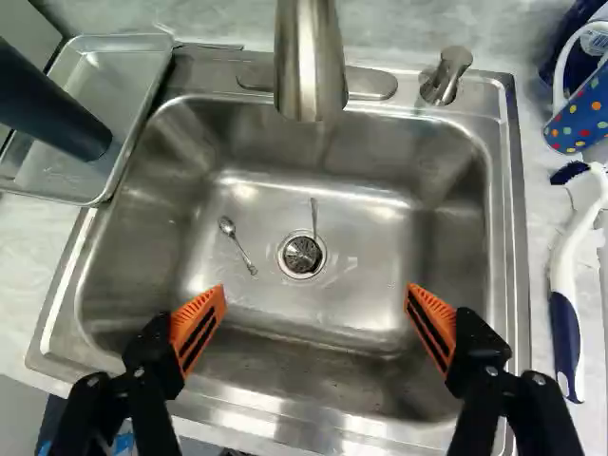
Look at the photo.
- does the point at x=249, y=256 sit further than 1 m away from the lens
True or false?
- false
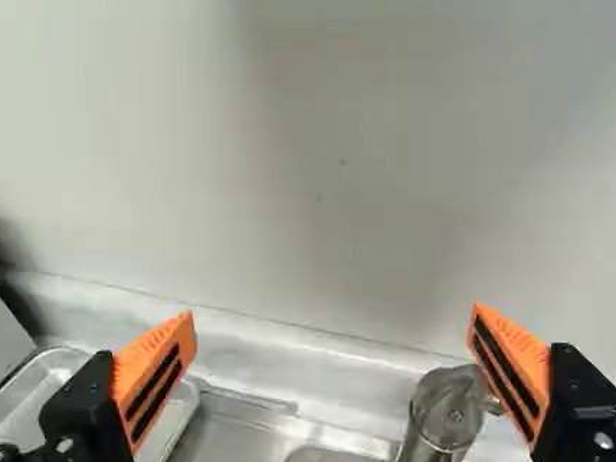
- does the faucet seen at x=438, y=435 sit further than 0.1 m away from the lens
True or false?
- true
